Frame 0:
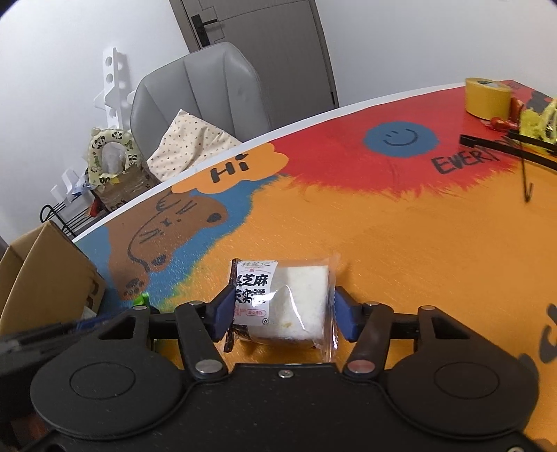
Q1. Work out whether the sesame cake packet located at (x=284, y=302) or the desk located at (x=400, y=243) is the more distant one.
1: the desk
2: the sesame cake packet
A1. 1

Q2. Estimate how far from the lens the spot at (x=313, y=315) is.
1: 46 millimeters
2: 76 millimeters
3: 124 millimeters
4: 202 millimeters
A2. 3

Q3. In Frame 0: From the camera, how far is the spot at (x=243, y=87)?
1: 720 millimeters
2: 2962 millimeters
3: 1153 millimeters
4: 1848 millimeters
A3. 1

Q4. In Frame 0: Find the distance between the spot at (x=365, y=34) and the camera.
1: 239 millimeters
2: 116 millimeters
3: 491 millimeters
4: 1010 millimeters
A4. 4

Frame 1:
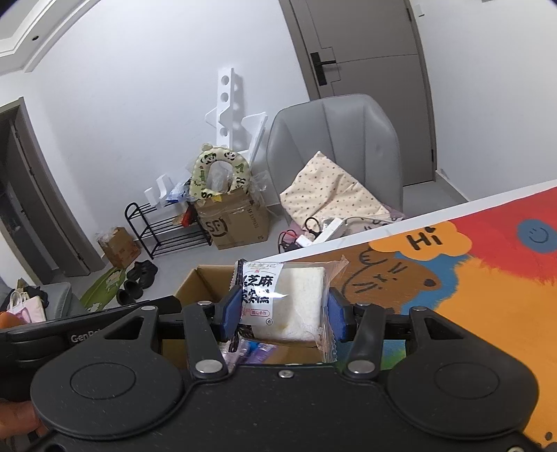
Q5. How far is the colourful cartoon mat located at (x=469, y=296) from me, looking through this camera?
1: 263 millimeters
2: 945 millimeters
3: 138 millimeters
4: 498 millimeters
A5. 1

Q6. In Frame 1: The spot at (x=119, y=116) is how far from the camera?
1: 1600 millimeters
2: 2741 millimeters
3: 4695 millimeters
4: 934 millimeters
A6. 1

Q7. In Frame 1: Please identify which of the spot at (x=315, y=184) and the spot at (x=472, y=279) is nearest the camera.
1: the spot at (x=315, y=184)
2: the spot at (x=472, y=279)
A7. 2

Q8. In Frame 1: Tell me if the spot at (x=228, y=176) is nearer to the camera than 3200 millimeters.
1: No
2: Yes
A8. 2

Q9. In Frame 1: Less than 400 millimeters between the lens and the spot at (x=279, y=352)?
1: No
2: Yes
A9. 2

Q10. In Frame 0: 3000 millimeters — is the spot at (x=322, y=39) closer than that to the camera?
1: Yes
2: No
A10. 1

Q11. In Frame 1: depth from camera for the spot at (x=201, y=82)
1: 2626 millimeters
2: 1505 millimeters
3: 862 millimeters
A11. 2

